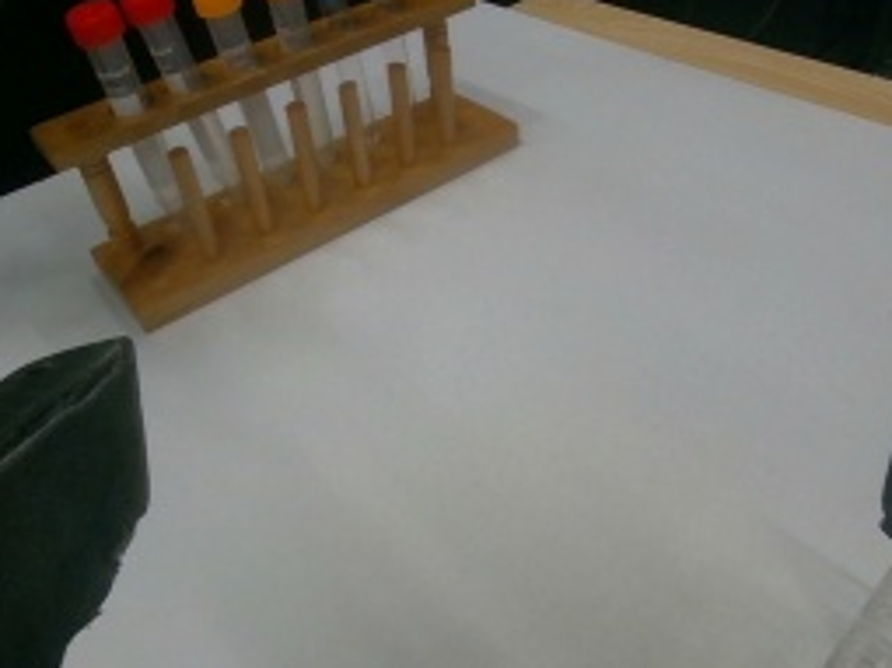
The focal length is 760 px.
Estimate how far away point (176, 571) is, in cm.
26.4
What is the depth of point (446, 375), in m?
0.322
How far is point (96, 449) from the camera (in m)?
0.076
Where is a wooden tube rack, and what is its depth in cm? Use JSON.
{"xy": [183, 260], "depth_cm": 37.6}
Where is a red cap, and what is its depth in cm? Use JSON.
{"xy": [96, 19], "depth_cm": 31.2}
